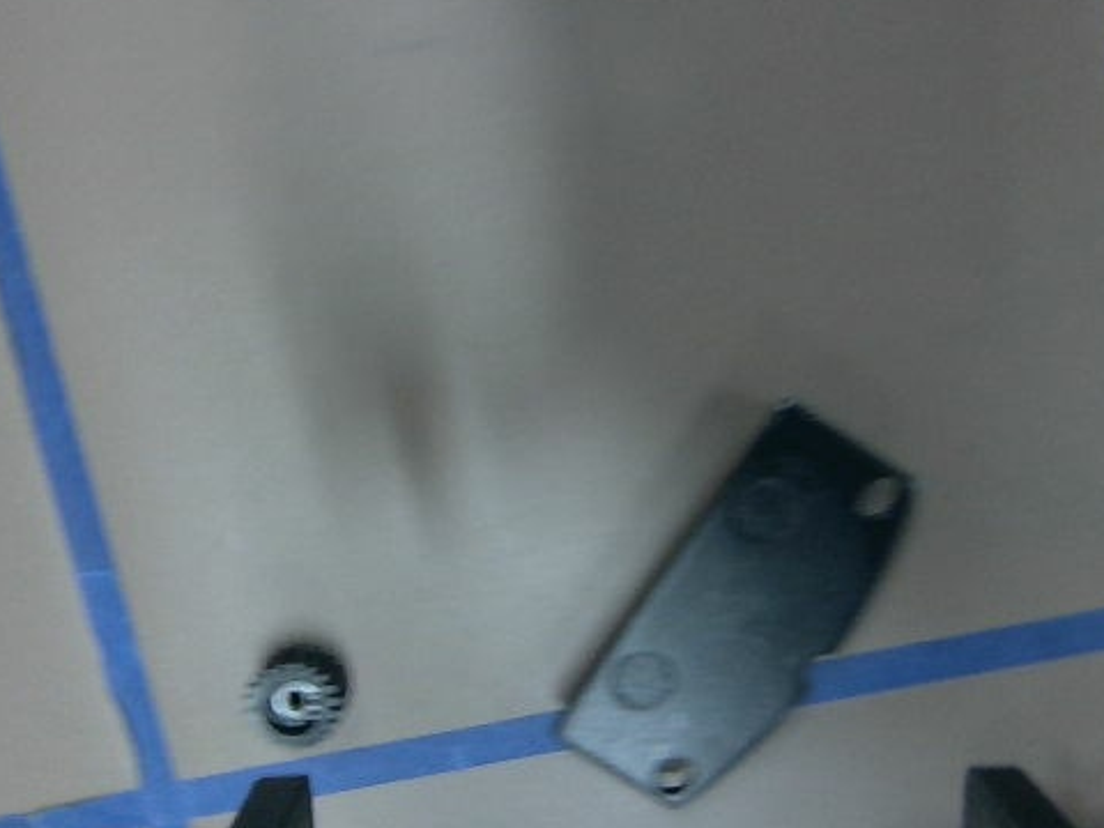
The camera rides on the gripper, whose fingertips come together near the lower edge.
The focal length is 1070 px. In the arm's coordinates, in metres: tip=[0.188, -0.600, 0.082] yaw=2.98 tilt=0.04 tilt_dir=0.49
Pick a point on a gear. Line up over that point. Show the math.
Gear: pixel (300, 693)
Going straight down, the gripper lands at: (617, 619)
Gap right in the picture ≈ -0.074 m
Gap up in the picture ≈ -0.018 m
Picture right, in the arm's axes = (cos(yaw), sin(yaw)) = (cos(2.98), sin(2.98)) = (-0.987, 0.161)
Picture up, in the arm's axes = (-sin(yaw), cos(yaw)) = (-0.161, -0.987)
Move = gap right × picture right + gap up × picture up = -0.074 × (-0.987, 0.161) + (-0.018) × (-0.161, -0.987) = (0.076, 0.006) m
Goal = tip + move = (0.188, -0.600) + (0.076, 0.006) = (0.264, -0.594) m
Length of the move = √(0.076² + 0.006²) = 0.076 m
Lined up before moving (within 0.02 m)? 0.076 ≥ 0.02, so no
